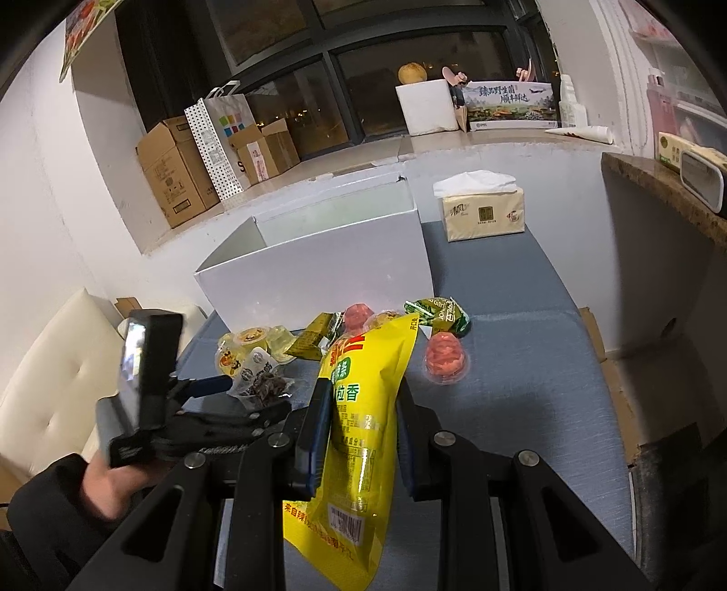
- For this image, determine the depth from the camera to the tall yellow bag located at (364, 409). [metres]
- It's 0.094 m away.
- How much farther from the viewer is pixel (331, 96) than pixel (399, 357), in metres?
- Around 0.718 m, I think.
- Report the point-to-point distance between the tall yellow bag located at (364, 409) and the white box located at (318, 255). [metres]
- Best guess: 0.214 m.
